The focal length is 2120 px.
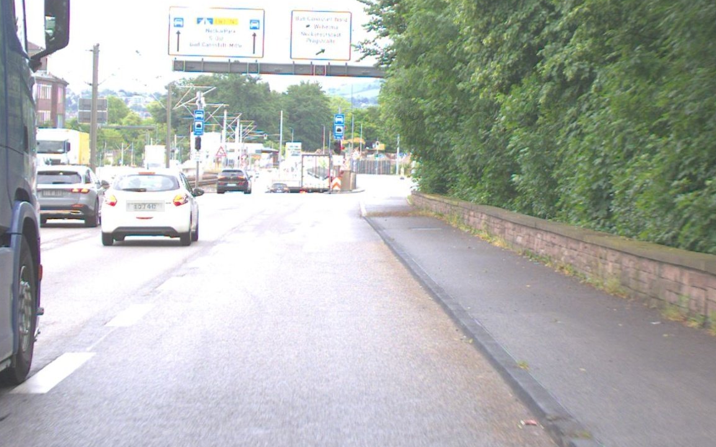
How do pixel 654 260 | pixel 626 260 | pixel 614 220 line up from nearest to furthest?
pixel 654 260
pixel 626 260
pixel 614 220

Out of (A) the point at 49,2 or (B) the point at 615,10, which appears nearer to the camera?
(A) the point at 49,2

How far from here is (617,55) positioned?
2871 cm

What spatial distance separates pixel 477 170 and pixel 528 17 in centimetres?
2484

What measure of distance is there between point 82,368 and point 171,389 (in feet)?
5.11

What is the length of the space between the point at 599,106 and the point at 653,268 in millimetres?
10458

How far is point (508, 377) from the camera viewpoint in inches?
595

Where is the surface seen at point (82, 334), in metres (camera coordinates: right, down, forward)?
(-2.46, 0.98, 18.95)

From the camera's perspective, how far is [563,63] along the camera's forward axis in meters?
33.6

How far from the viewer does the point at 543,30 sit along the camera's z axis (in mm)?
34079

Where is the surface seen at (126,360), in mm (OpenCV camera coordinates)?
(-1777, 1043, 16298)

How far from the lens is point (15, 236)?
13528 mm

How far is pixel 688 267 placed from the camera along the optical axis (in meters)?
20.6

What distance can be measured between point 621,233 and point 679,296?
4676 mm

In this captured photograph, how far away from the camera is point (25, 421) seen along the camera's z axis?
12.3 metres

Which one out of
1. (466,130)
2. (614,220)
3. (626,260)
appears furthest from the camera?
(466,130)

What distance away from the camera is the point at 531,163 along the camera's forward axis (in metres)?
49.5

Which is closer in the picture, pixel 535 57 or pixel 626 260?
pixel 626 260

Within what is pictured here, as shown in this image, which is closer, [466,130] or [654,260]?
[654,260]

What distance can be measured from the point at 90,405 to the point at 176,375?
1967 mm

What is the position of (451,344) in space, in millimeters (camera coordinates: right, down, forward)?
(792, 1014, 17966)

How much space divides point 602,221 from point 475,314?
10002 millimetres

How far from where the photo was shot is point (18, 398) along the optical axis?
13.7m
